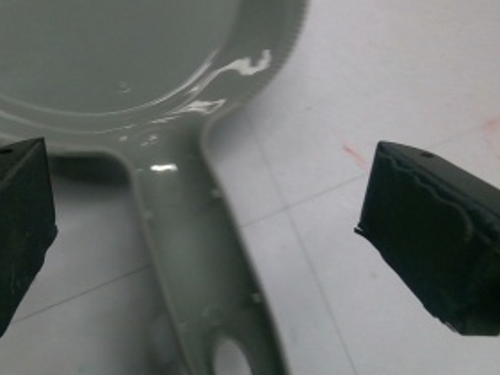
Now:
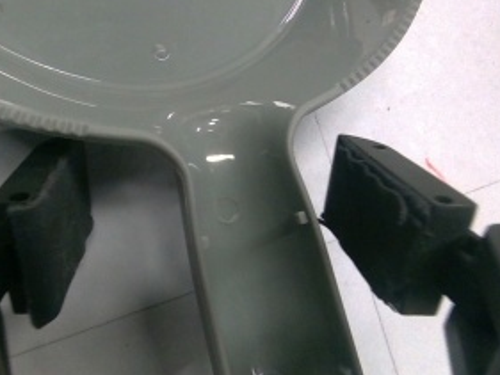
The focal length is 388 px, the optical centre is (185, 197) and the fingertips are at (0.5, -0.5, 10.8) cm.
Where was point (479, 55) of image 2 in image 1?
[383, 57]
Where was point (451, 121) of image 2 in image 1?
[363, 112]
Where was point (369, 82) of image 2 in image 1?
[289, 89]
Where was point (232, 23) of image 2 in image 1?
[175, 59]
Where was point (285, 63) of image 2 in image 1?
[217, 84]
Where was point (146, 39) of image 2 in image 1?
[112, 79]
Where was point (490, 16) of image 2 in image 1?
[390, 25]
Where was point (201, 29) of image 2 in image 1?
[152, 66]
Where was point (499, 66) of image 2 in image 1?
[401, 64]
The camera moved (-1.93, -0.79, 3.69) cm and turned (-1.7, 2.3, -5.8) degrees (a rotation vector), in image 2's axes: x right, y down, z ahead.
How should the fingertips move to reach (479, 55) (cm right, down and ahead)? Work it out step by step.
In image 1: (383, 57)
Lens distortion: small
With the camera's turn undone = (383, 57) rotated by (1.7, -2.3, 5.8) degrees = (379, 67)
Parallax in x = 379 − 479 = -100 px
Pixels from centre = 379 − 185 = 194 px
Depth = (focal length × move right − pixels from centre × move ahead) / parallax = (388 × (-1.93) − 194 × 3.69) / (-100) = (-748.84 − 715.86) / (-100) = -1464.7 / (-100) = 14.6 cm
Right of the camera = (x − centre x) × depth / focal length = (479 − 185) × 14.6 / 388 = 11.1 cm
Down from the camera = (y − centre y) × depth / focal length = (55 − 197) × 14.6 / 388 = -5.3 cm
Offset = (right, down, depth) − fingertips = (11.1, -5.3, 14.6) − (0.5, -0.5, 10.8) = (10.6, -4.8, 3.8) cm
Would closing now pinch that exact spot? no
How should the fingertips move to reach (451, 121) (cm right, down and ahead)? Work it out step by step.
In image 1: (363, 112)
Lens distortion: small
With the camera's turn undone = (363, 112) rotated by (1.7, -2.3, 5.8) degrees = (354, 119)
Parallax in x = 354 − 451 = -97 px
Pixels from centre = 354 − 185 = 169 px
Depth = (focal length × move right − pixels from centre × move ahead) / parallax = (388 × (-1.93) − 169 × 3.69) / (-97) = (-748.84 − 623.61) / (-97) = -1372.45 / (-97) = 14.1 cm
Right of the camera = (x − centre x) × depth / focal length = (451 − 185) × 14.1 / 388 = 9.7 cm
Down from the camera = (y − centre y) × depth / focal length = (121 − 197) × 14.1 / 388 = -2.8 cm
Offset = (right, down, depth) − fingertips = (9.7, -2.8, 14.1) − (0.5, -0.5, 10.8) = (9.2, -2.3, 3.3) cm
Would closing now pinch that exact spot? no
